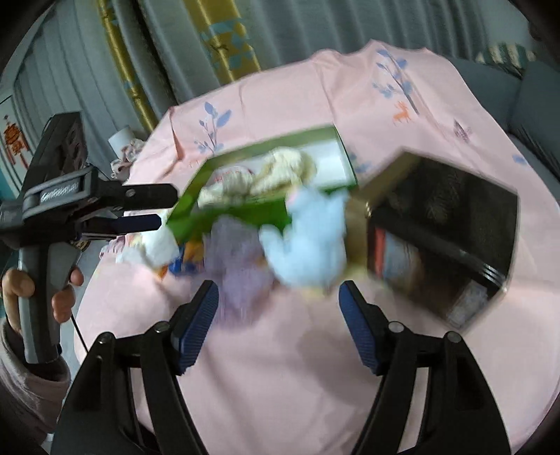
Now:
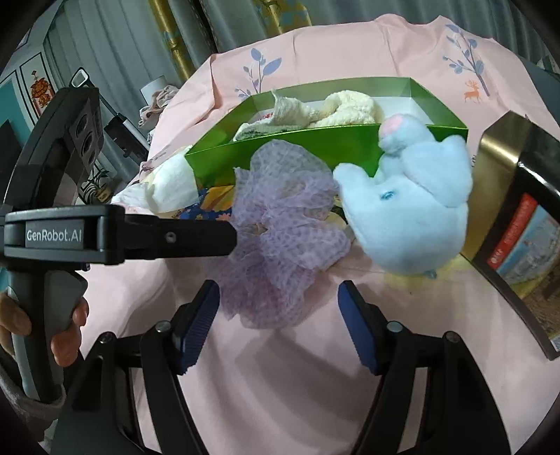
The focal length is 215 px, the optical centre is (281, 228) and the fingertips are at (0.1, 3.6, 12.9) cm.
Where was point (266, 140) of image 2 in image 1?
[219, 212]
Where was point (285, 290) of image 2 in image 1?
[240, 308]
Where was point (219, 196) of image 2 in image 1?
[194, 250]
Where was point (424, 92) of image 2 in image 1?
[341, 141]
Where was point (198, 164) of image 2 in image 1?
[176, 229]
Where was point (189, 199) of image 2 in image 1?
[173, 254]
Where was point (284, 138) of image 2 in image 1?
[230, 212]
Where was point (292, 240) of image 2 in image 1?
[243, 277]
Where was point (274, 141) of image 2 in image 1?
[224, 214]
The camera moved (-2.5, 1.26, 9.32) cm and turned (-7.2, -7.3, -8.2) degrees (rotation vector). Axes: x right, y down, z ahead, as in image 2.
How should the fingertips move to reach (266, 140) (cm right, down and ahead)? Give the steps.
Match in image 1: (219, 212)
Lens distortion: too large to triangulate
Depth by eye ≈ 16.9 cm
Right of the camera ≈ -1.2 cm
Down from the camera ≈ -7.4 cm
Offset = (right, down, depth) - fingertips = (-1.2, -7.4, 16.9) - (0.1, 3.6, 12.9) = (-1.3, -11.0, 4.0) cm
Between the fingers? no
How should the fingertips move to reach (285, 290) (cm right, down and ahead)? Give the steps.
Match in image 1: (240, 308)
Lens distortion: too large to triangulate
Depth by eye ≈ 11.7 cm
Right of the camera = (x - centre x) × depth / focal length = (285 - 281) × 11.7 / 215 = 0.2 cm
Down from the camera = (y - centre y) × depth / focal length = (290 - 228) × 11.7 / 215 = 3.4 cm
Offset = (right, down, depth) - fingertips = (0.2, 3.4, 11.7) - (0.1, 3.6, 12.9) = (0.1, -0.2, -1.2) cm
Between the fingers? yes
